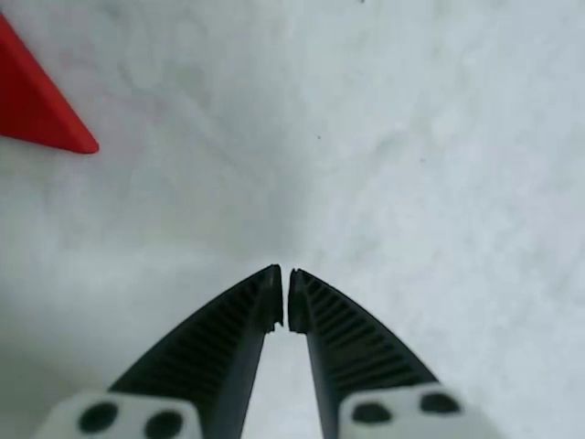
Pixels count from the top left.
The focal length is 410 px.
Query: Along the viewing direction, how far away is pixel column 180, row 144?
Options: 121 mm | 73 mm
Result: 121 mm
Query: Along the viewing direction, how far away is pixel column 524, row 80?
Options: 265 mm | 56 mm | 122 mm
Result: 122 mm
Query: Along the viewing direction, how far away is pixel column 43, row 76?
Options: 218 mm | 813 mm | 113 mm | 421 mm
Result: 113 mm
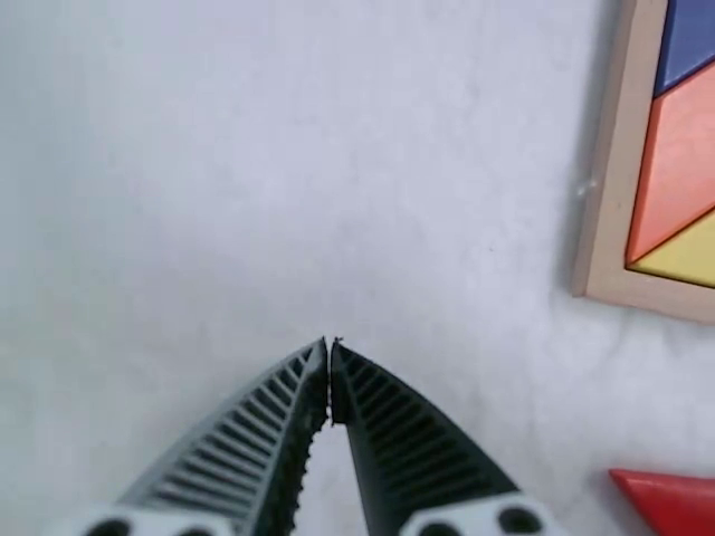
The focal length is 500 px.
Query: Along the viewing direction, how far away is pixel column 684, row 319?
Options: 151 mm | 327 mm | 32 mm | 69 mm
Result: 151 mm
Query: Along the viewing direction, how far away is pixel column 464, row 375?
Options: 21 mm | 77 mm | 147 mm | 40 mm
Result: 147 mm
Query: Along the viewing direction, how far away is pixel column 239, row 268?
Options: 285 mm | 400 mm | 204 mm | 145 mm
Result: 145 mm
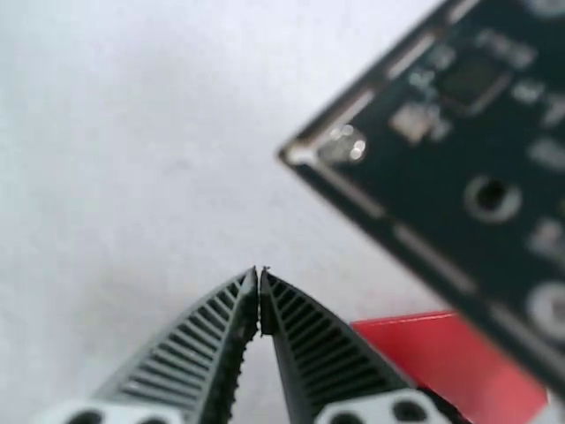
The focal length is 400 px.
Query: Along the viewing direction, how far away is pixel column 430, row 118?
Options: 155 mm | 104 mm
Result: 155 mm
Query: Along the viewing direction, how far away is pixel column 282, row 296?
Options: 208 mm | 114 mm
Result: 114 mm
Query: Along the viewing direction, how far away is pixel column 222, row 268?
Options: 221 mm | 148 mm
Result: 148 mm
